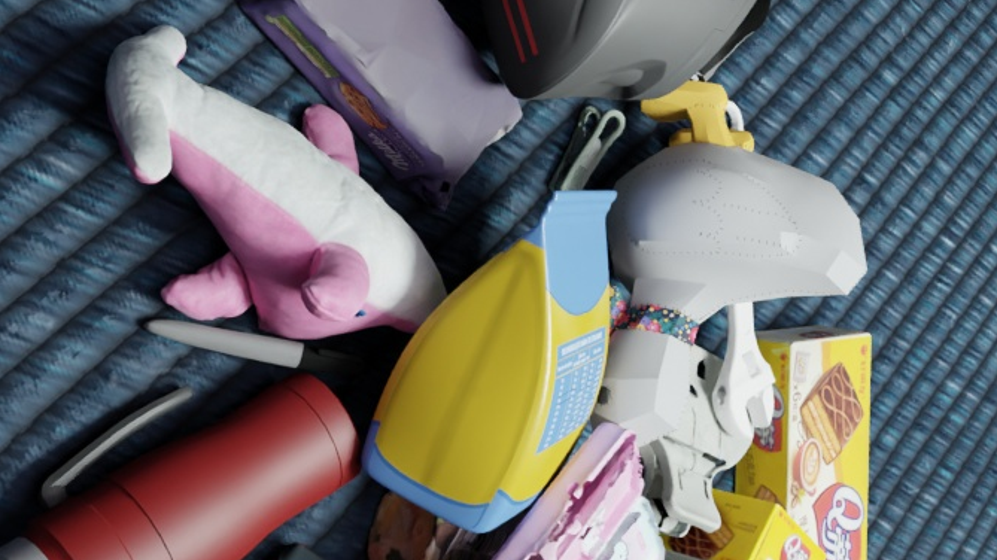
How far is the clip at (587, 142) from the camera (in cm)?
101.7
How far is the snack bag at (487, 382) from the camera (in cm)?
86.8
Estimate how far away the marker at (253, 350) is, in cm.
82.6
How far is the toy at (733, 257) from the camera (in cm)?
99.4
